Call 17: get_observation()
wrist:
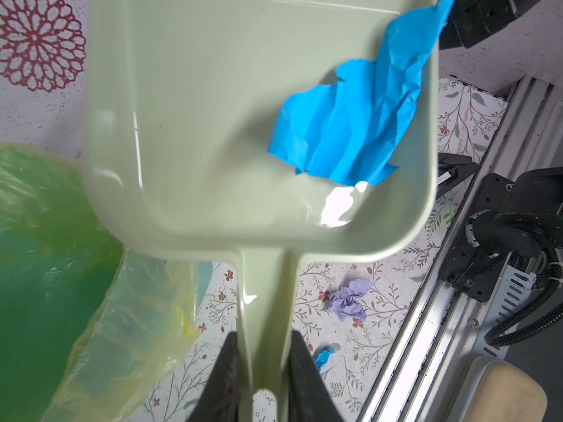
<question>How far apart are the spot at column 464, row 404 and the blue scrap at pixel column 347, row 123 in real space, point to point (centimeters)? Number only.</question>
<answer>42.1</answer>
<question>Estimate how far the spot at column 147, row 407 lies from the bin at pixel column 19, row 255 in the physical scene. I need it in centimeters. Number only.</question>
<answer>29.7</answer>
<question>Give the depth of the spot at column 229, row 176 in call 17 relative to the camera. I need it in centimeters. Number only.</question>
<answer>9.8</answer>
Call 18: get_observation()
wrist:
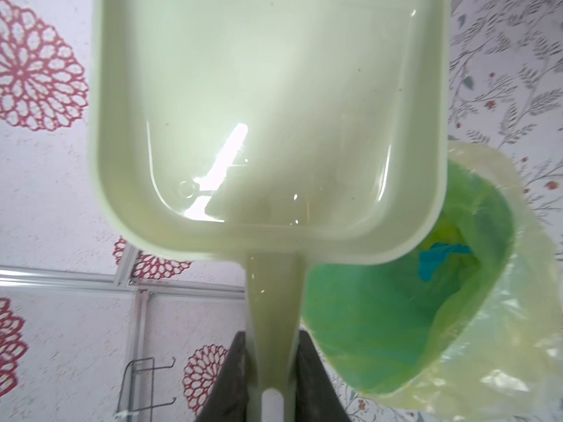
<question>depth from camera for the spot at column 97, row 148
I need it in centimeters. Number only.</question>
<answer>6.6</answer>
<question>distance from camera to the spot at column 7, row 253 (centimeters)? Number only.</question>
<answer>49.0</answer>
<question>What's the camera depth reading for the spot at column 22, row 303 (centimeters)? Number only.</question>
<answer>49.6</answer>
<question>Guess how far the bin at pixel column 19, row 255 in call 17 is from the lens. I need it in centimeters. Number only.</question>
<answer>25.5</answer>
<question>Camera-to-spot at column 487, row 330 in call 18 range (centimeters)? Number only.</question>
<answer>15.9</answer>
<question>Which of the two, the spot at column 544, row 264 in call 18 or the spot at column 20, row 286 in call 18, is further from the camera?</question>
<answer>spot at column 20, row 286 in call 18</answer>
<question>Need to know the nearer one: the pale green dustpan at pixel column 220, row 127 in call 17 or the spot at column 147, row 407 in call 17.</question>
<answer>pale green dustpan at pixel column 220, row 127 in call 17</answer>
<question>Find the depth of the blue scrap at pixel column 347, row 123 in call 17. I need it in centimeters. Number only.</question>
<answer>10.0</answer>
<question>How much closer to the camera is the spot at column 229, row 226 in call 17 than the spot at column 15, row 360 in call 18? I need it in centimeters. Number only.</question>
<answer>33.2</answer>
